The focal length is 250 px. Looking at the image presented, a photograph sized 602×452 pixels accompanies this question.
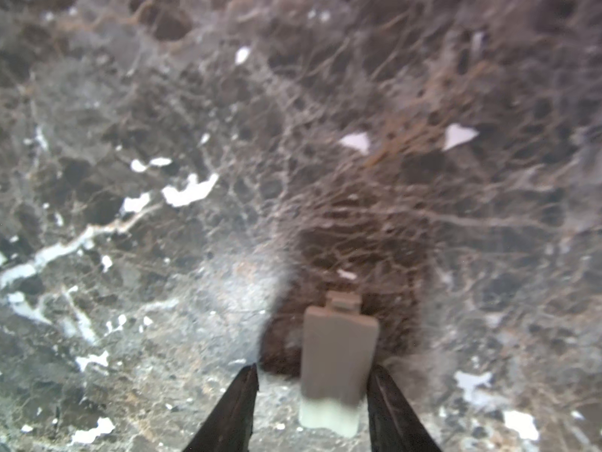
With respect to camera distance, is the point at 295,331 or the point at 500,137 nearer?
the point at 500,137

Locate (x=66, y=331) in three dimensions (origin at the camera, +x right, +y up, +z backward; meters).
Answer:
(-0.106, -0.045, -0.116)

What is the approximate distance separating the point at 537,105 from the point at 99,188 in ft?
0.463

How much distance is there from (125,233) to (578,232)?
0.150 m

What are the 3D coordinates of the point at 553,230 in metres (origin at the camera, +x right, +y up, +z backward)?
(0.075, -0.001, -0.072)

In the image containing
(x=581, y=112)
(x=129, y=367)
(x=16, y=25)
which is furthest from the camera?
(x=129, y=367)

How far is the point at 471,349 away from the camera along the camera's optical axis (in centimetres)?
8.4

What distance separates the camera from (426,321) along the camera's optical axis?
85 mm

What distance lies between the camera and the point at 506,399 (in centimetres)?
8.6

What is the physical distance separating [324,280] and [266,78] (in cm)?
6.3

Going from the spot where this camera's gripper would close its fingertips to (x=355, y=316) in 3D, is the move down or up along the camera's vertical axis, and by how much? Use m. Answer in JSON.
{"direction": "up", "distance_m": 0.025}

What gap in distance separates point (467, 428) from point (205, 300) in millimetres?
111

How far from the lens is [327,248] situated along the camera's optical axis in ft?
0.280

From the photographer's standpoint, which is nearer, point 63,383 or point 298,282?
point 298,282

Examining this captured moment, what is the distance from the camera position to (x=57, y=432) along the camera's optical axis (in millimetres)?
136

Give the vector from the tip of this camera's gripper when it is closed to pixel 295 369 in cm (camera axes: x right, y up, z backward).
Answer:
(-0.5, 0.0, -0.7)

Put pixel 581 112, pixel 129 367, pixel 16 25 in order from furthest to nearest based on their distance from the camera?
pixel 129 367 > pixel 16 25 > pixel 581 112

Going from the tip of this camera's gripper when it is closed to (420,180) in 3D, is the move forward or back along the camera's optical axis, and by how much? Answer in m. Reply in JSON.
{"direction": "back", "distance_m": 0.017}

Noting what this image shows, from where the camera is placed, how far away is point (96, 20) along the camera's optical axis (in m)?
0.082

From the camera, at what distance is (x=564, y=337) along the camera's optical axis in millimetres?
78

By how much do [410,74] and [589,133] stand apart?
4.9cm

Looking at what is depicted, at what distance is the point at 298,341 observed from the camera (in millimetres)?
96

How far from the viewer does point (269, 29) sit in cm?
7.4

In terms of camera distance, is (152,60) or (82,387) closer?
(152,60)

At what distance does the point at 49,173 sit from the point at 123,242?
3.5 cm

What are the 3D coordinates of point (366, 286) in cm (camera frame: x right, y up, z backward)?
(2.3, -2.0, -8.6)

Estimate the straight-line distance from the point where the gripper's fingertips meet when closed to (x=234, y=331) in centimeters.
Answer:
3.3
